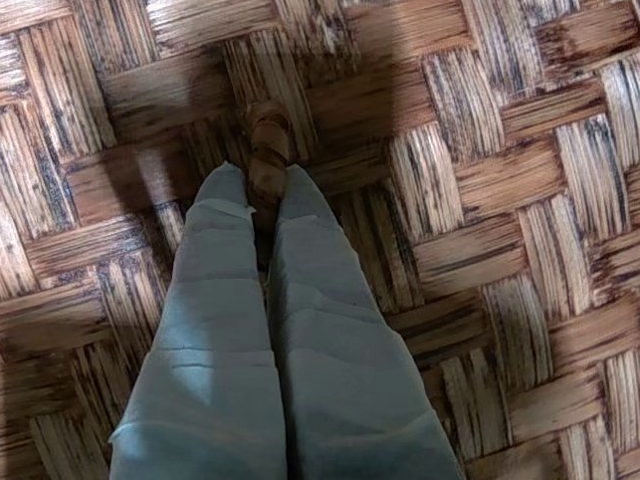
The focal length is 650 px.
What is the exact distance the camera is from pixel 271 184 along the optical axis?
0.129 m

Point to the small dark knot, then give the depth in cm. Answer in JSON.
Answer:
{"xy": [269, 133], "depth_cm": 13.4}

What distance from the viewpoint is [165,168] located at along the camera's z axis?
0.137 m

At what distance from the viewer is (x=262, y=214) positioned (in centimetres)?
12.9

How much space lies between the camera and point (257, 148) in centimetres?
13.3

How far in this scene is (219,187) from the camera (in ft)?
0.412

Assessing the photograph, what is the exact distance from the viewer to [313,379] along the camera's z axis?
8.8 centimetres
